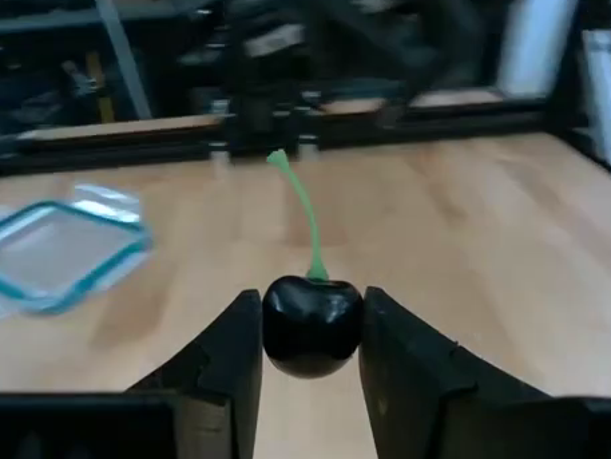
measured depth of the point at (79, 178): 51.3 centimetres
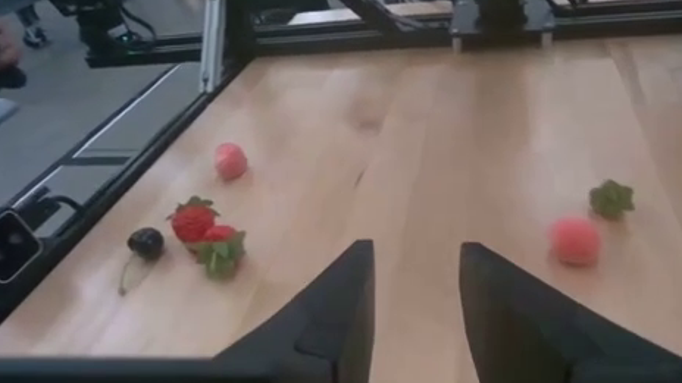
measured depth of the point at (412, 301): 30.2 centimetres
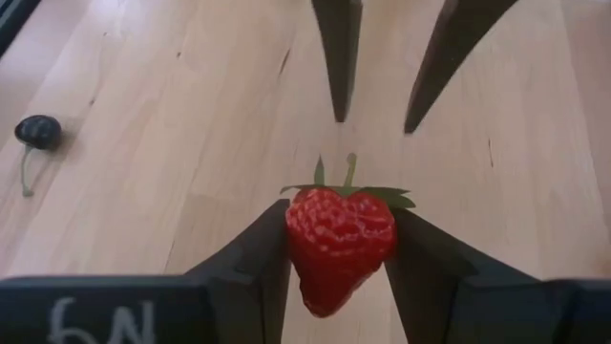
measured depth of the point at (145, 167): 21.6 centimetres
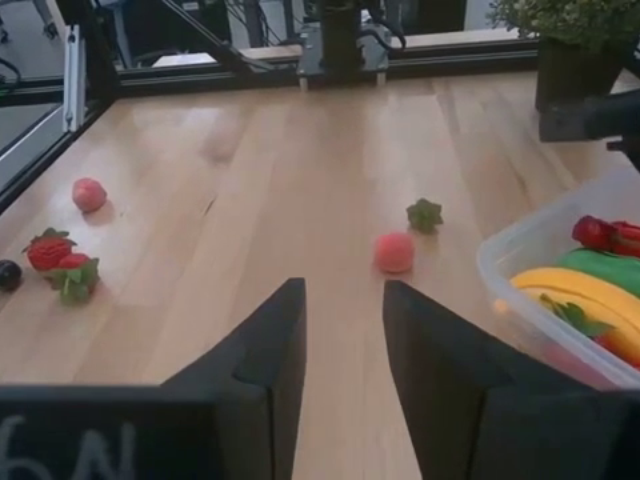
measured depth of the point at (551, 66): 45.2 centimetres
